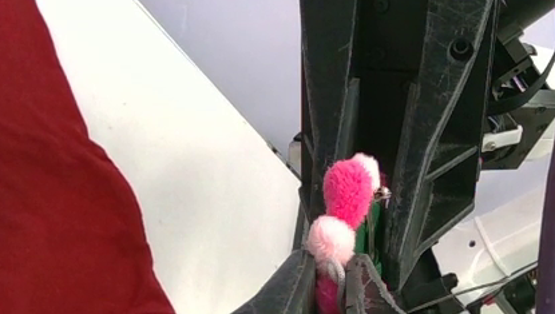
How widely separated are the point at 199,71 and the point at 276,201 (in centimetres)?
18.1

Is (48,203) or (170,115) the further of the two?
(170,115)

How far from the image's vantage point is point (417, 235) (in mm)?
182

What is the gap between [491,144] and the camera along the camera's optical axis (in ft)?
1.04

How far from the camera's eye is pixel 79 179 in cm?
43.7

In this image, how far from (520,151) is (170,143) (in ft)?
1.12

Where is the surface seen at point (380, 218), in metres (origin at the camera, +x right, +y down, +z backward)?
(0.029, 0.017, -0.161)

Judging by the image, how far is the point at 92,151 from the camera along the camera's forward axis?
46.2cm

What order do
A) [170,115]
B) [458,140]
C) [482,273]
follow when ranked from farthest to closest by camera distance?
[170,115] > [482,273] > [458,140]

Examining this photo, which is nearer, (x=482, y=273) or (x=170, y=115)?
(x=482, y=273)

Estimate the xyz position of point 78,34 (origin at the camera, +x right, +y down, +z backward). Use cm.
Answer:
(-17.8, -11.0, -56.0)

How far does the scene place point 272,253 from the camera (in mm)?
608

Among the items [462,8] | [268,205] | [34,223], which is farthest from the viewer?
[268,205]

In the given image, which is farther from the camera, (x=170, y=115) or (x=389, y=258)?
(x=170, y=115)

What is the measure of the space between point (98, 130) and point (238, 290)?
0.593 feet

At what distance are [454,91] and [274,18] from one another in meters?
0.60

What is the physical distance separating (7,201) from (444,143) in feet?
0.94

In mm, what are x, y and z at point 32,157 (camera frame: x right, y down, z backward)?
(-165, 1, -418)

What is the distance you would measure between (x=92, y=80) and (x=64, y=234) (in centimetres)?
18.0

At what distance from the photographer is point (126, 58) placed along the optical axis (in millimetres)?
601

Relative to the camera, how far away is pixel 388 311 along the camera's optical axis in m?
0.10

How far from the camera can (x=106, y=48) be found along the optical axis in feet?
1.91

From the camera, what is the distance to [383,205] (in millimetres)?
163
